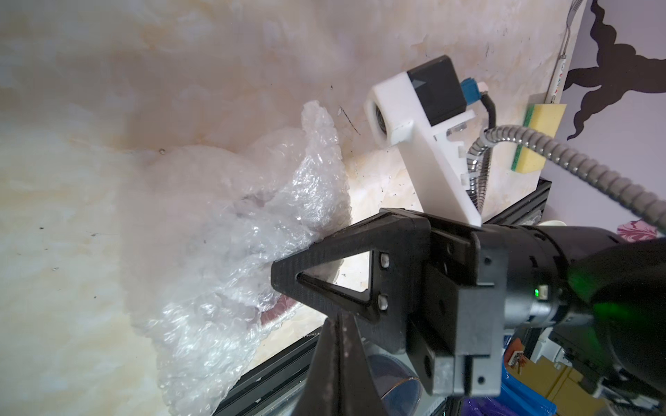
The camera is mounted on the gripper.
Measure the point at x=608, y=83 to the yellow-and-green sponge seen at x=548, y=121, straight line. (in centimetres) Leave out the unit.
19.7
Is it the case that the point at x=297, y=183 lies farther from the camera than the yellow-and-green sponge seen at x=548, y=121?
Nope.
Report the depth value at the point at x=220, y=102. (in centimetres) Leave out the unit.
16.3
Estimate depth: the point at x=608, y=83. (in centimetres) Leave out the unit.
46.1
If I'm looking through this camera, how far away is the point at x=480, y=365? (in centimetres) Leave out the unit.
9.4
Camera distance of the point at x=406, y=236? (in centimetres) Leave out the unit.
11.7
